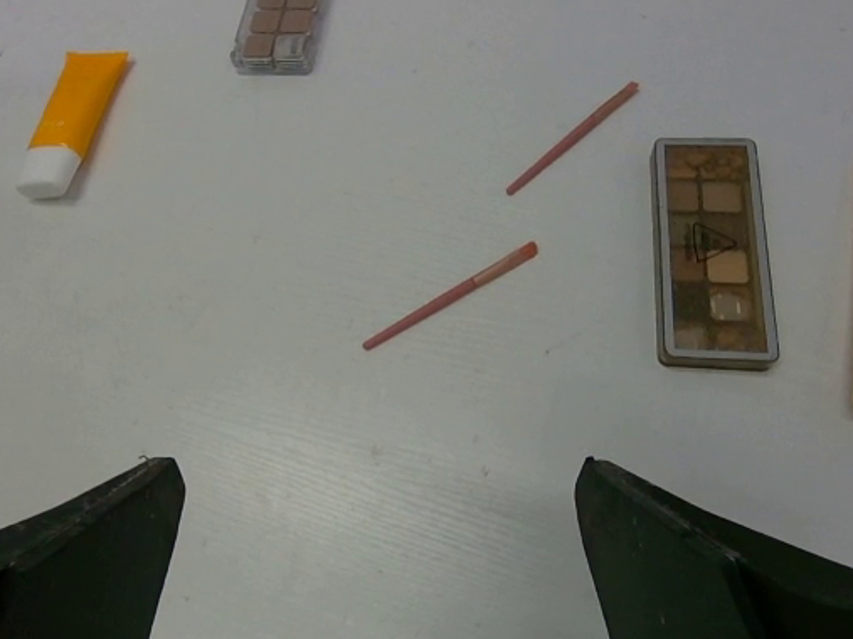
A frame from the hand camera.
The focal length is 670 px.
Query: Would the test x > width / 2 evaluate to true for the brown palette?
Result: yes
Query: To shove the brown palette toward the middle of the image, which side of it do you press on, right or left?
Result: right
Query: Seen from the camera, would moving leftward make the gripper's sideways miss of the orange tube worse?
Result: no
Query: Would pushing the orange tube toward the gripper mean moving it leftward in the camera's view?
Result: no
